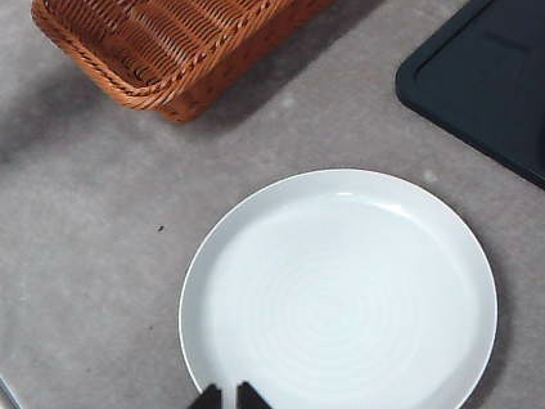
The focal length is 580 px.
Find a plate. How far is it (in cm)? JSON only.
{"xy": [338, 315], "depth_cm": 35.4}
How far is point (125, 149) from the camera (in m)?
0.47
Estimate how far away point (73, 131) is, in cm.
49.3
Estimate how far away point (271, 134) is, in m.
0.43
